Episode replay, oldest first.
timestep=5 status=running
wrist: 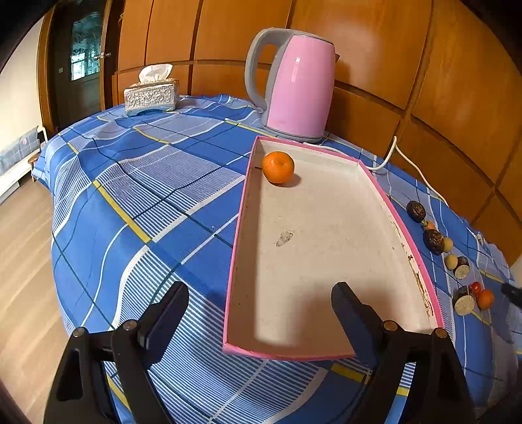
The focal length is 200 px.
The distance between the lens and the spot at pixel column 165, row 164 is 26 cm.
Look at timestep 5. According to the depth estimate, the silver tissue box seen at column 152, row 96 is 44 cm from the camera.
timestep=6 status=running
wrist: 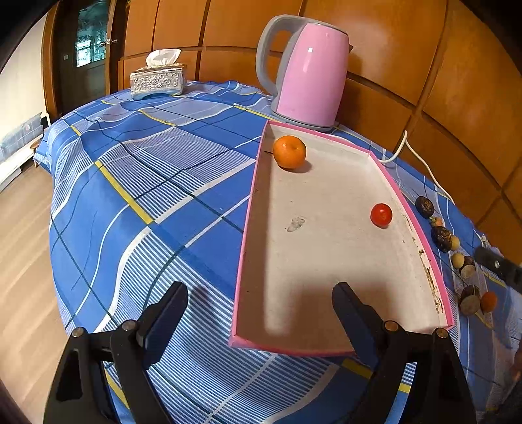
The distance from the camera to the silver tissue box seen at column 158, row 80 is 41 cm.
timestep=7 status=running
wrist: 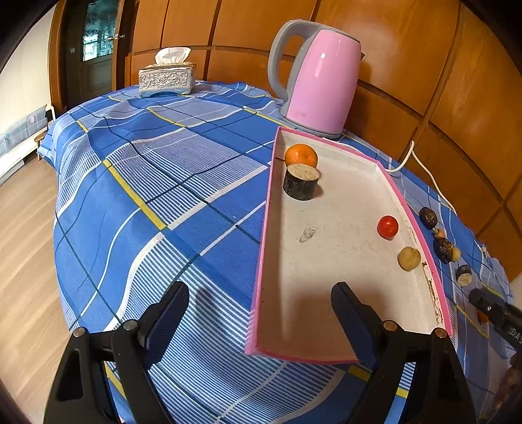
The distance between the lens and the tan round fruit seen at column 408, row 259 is 17 cm.
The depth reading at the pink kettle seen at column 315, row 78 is 29 cm.
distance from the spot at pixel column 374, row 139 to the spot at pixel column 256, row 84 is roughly 43 cm
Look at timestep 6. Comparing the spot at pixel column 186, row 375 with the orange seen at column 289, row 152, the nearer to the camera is the spot at pixel column 186, row 375.
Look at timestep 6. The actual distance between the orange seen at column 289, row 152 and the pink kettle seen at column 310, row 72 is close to 22 cm.
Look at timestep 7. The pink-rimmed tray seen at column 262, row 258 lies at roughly 12 cm from the camera.
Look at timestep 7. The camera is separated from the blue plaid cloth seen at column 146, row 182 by 19 cm.
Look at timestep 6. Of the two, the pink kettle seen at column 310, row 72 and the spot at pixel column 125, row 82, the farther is the spot at pixel column 125, row 82.
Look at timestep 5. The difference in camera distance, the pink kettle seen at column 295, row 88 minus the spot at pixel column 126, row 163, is 6 cm.
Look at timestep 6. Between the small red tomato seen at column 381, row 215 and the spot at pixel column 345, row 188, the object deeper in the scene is the spot at pixel column 345, row 188.
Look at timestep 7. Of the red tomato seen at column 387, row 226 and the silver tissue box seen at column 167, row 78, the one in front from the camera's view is the red tomato.
